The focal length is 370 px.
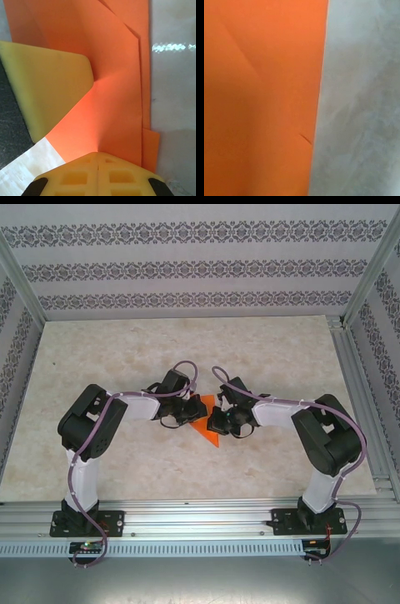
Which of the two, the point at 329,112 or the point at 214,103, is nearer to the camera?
the point at 214,103

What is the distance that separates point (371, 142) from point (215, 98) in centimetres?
9.1

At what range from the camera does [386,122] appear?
6.28 inches

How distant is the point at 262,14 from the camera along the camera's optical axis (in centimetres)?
8.1

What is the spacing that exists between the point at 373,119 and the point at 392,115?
1.9 cm

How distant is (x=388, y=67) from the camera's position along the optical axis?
146 millimetres

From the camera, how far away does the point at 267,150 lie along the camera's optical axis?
0.311 ft

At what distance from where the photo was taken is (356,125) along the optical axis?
0.136 metres

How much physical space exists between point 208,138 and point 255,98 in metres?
0.015

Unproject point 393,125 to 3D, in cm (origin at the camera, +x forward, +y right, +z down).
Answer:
(16.7, 3.9, 1.2)

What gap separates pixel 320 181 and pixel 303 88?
0.040m

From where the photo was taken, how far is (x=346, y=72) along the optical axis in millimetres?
120

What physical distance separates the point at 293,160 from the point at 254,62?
1.39 inches

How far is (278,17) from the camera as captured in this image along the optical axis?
8.5 centimetres

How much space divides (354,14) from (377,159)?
0.072 m

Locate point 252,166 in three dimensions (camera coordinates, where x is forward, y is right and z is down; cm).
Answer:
(9.2, -1.2, 1.7)

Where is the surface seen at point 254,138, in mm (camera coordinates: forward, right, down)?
(90, -12, 10)

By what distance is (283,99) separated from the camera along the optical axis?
9.5 centimetres

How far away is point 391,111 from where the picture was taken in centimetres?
16.1
